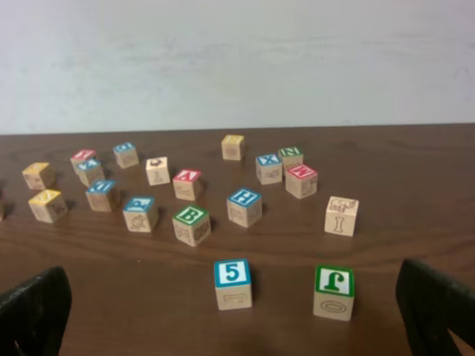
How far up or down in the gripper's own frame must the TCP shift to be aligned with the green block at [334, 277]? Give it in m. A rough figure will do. You'd move 0.11 metres down.
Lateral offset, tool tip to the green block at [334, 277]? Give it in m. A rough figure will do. Estimate: 0.09 metres to the right.
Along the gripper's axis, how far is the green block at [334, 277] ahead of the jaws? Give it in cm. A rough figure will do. The green block at [334, 277]: 13 centimetres.
